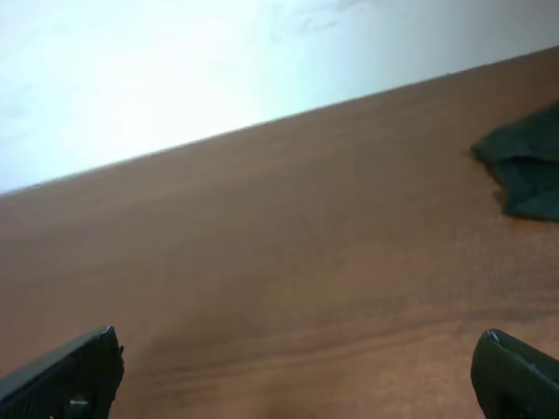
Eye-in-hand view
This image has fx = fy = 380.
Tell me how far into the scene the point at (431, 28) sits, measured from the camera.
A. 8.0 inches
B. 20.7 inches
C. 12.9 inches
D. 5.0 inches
B
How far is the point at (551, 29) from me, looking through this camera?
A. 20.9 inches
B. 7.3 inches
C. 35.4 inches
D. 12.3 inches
A
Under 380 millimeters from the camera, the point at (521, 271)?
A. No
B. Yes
B
